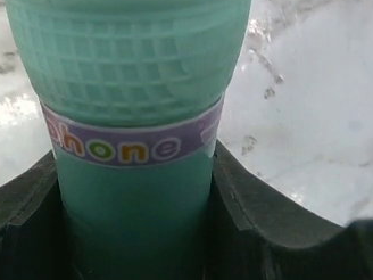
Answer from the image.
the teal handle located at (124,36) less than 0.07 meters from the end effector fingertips no
